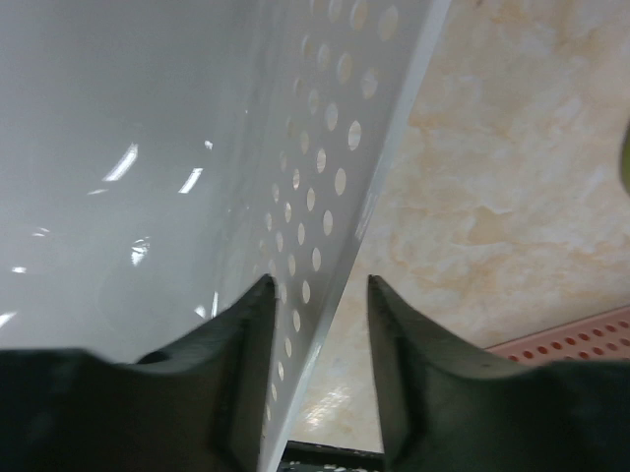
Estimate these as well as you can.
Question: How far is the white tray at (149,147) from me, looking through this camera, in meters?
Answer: 0.161 m

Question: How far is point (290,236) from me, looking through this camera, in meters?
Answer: 0.150 m

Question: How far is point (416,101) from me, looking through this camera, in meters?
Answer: 0.183 m

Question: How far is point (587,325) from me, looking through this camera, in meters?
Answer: 0.344 m

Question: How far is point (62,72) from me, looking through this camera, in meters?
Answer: 0.138 m

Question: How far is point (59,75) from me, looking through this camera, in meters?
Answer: 0.138 m

